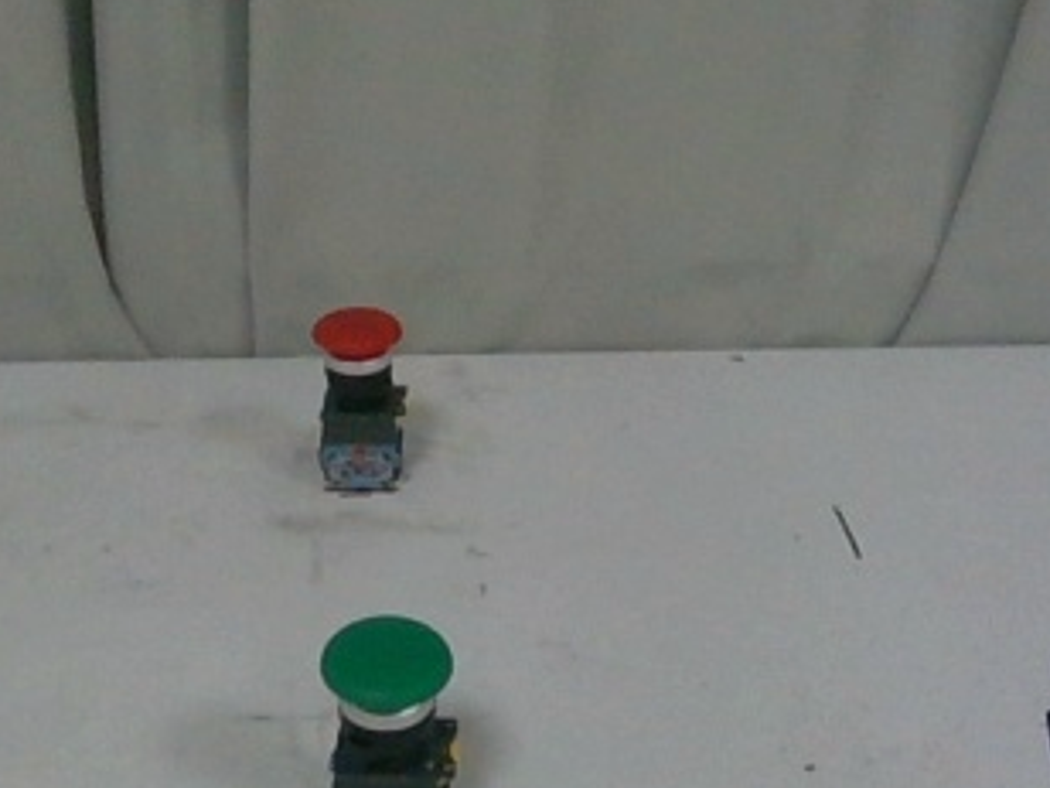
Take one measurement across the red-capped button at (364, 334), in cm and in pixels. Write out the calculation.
True span: about 3.7 cm
Opposite edges: (311, 334), (400, 334)
Span in pixels = 400 - 311 = 89 px
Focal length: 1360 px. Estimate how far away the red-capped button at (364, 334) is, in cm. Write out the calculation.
Depth = focal length * true span / span in pixels = 1360 * 3.7 / 89 = 56.5 cm
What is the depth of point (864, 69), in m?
0.604
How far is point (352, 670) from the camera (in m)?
0.389
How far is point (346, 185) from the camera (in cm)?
64.1
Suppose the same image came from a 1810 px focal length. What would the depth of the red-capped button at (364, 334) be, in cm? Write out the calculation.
Depth = focal length * true span / span in pixels = 1810 * 3.7 / 89 = 75.2 cm
